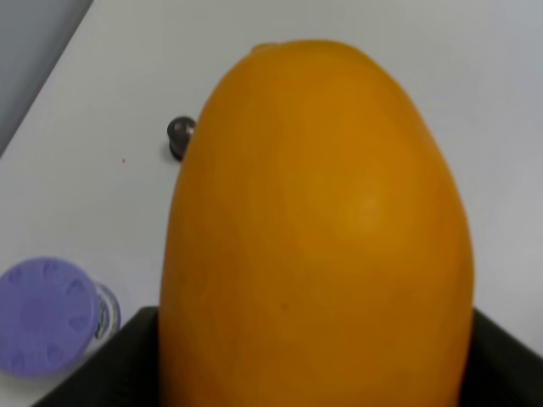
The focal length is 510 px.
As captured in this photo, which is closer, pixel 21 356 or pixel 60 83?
pixel 21 356

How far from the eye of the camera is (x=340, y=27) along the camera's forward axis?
0.41m

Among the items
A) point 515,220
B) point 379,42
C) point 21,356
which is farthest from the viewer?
point 379,42

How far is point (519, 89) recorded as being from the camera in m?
0.37

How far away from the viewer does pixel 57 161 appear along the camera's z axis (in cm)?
38.4

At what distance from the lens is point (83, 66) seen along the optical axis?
0.41 meters

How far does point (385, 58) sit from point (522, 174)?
0.13 metres

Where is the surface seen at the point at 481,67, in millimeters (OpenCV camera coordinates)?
(151, -103, 382)

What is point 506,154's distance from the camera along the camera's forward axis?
14.07 inches

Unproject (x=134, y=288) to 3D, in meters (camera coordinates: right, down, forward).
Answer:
(-0.095, 0.055, 0.347)

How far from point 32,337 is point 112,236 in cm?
9.2

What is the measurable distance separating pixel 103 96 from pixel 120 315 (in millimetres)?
171

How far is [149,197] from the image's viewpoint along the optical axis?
369mm

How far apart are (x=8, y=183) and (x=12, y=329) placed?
135 mm

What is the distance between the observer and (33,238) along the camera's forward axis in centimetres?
36.5

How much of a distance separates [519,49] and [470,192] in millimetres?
123

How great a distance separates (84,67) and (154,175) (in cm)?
11.4

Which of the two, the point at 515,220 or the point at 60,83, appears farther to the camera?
the point at 60,83

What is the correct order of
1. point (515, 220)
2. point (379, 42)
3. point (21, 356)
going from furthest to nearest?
point (379, 42), point (515, 220), point (21, 356)

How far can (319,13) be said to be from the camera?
411mm

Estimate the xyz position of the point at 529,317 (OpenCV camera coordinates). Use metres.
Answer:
(0.156, 0.068, 0.320)

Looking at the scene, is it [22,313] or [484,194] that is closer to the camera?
[22,313]

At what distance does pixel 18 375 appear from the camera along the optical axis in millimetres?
283
